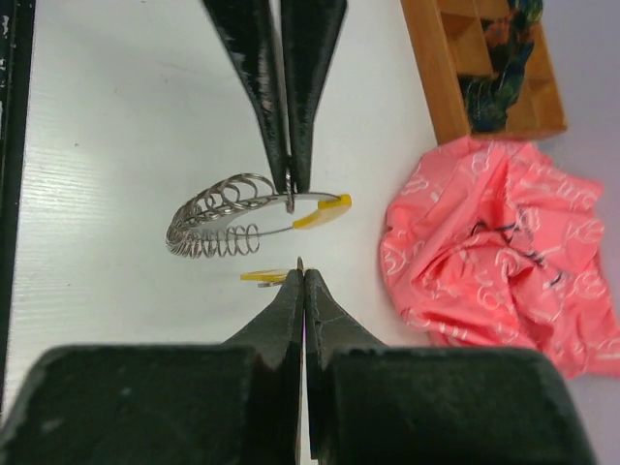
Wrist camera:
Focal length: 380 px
Between the spot at column 197, row 114 and the spot at column 12, row 133, what's closest to the camera?
a. the spot at column 197, row 114
b. the spot at column 12, row 133
b
What distance is the spot at column 529, row 81 from the camera at?
a. 59 centimeters
b. 30 centimeters
a
Based on this photo, what's the distance between the spot at column 12, row 133 and the spot at column 172, row 15?
a. 17 centimeters
b. 34 centimeters
a
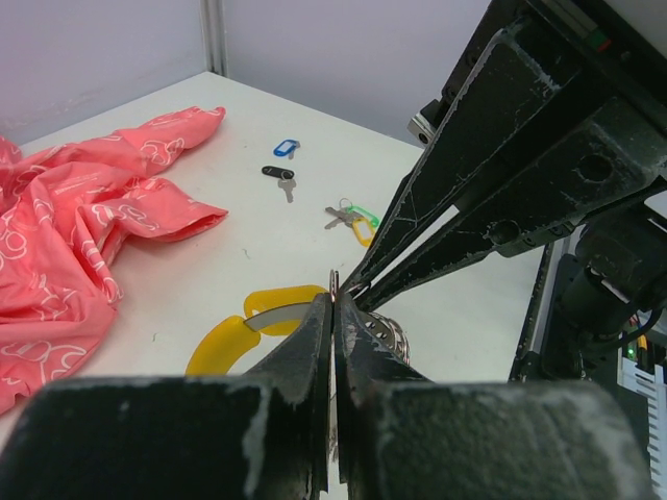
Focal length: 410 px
Between the spot at column 645, row 291 and the spot at column 225, row 31, what's closest to the camera?
a. the spot at column 645, row 291
b. the spot at column 225, row 31
a
What distance is the spot at column 472, row 92 from the camera at?
a. 1 centimeter
b. 2 centimeters
c. 5 centimeters
d. 11 centimeters
d
Based on this photo, what's the distance between the spot at column 328, row 160 and the spot at column 645, row 291?
a. 43 centimeters
b. 104 centimeters
c. 67 centimeters
a
